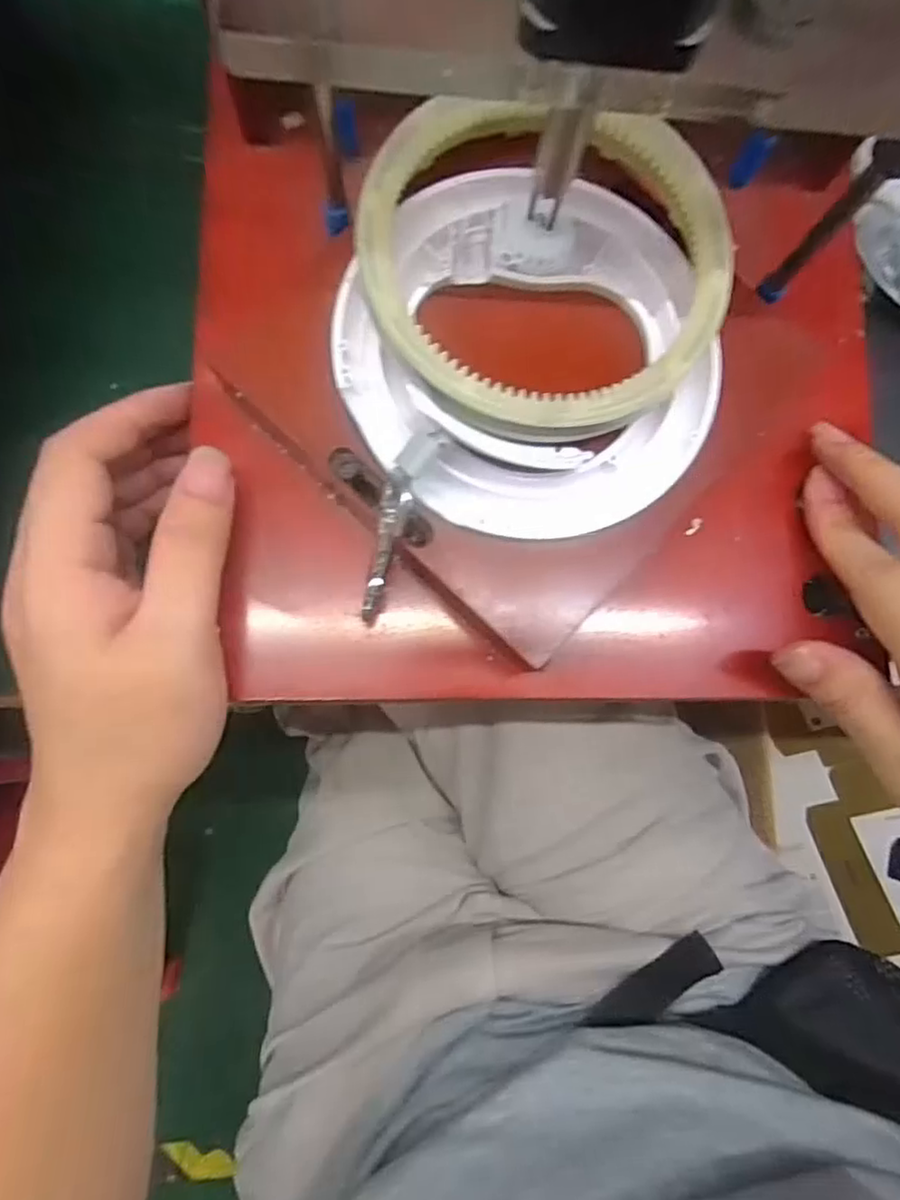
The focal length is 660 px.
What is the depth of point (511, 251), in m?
0.22
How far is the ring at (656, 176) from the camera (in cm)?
22.0
